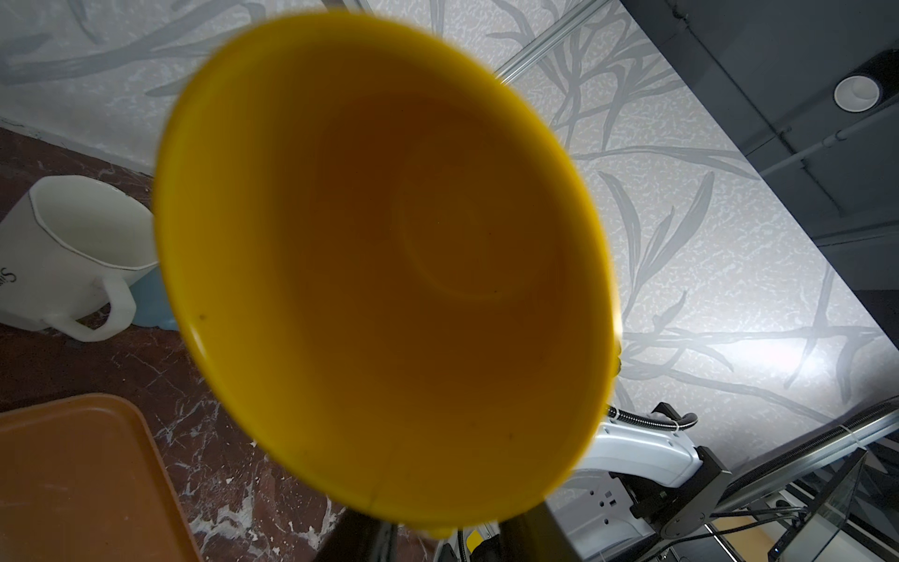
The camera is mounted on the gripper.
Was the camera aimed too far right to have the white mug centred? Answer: yes
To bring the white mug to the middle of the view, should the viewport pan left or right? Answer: left
